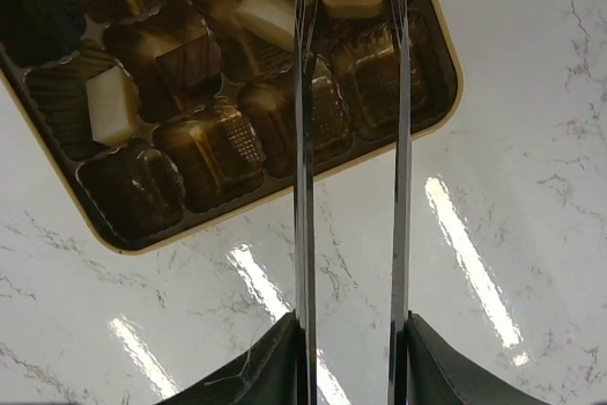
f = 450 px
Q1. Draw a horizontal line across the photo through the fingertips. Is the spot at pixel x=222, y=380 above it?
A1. No.

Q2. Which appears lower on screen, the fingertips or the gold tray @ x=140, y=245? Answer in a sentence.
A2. The fingertips are lower in the camera image.

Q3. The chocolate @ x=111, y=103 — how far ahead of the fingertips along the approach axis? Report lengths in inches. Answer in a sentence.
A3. The along-axis distance from the fingertips to the chocolate @ x=111, y=103 works out to 5 in.

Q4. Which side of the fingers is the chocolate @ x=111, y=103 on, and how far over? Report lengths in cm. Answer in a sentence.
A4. The off-center distance of the chocolate @ x=111, y=103 from the gripper centerline is 12 cm left.

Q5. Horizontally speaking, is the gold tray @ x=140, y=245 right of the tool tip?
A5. No.

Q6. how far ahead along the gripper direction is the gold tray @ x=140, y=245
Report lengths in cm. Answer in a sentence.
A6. The along-axis distance from the fingertips to the gold tray @ x=140, y=245 works out to 6 cm.

